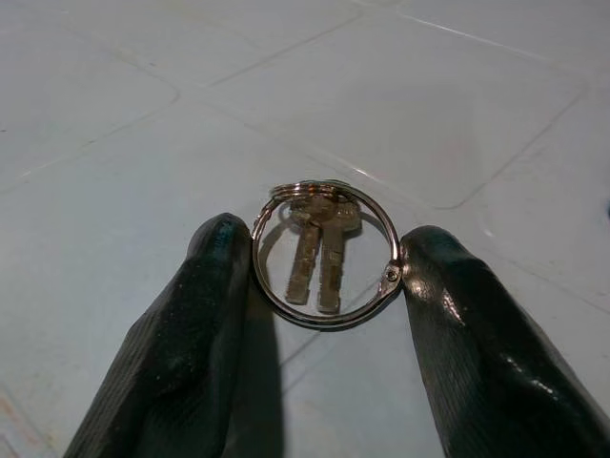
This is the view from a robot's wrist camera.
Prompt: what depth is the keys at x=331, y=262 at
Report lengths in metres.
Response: 0.107 metres

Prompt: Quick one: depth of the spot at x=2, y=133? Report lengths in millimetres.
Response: 145 millimetres

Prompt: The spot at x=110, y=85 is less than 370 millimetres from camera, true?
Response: yes

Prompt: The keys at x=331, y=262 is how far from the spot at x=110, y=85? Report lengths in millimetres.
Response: 132 millimetres

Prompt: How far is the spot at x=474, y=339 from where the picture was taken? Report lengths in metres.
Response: 0.064 metres

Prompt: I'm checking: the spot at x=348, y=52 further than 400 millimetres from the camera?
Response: no

